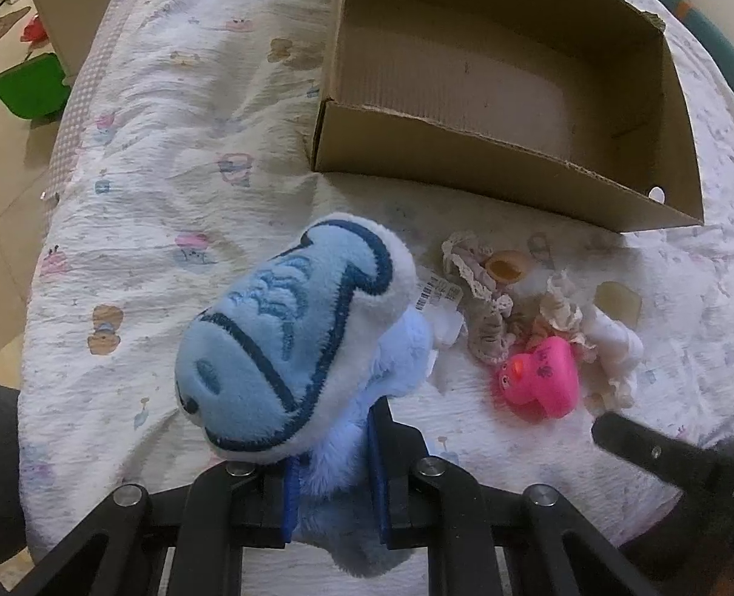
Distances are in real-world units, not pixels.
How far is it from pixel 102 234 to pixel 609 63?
0.451 metres

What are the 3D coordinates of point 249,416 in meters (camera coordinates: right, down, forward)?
(-0.023, 0.024, 0.069)

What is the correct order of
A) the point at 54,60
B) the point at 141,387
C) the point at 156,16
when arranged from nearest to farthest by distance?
the point at 141,387 → the point at 156,16 → the point at 54,60

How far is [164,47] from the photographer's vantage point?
0.209 metres

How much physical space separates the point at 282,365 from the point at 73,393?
0.495 ft

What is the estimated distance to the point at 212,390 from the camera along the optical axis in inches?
2.75

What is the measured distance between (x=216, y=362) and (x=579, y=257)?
26.3 centimetres

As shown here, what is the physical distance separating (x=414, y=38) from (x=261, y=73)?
0.405ft

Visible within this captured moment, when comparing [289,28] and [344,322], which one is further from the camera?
[289,28]

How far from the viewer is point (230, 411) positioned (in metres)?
0.069

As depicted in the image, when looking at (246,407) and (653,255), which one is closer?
(246,407)

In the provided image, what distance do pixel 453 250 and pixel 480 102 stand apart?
0.140m

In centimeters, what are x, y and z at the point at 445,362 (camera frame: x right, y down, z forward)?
(4.3, 3.5, 19.9)

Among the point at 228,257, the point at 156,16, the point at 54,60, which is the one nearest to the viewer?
the point at 228,257

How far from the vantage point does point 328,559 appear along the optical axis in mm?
139

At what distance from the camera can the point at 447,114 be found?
24.7 cm

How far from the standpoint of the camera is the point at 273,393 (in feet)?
0.230

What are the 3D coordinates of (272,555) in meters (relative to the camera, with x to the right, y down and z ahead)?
(-0.040, 0.116, 0.136)

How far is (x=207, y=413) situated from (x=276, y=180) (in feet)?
0.522

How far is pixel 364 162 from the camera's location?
20.1 centimetres

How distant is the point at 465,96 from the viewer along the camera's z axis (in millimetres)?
251

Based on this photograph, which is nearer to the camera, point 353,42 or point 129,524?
point 129,524

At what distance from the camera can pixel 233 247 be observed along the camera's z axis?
0.189 meters
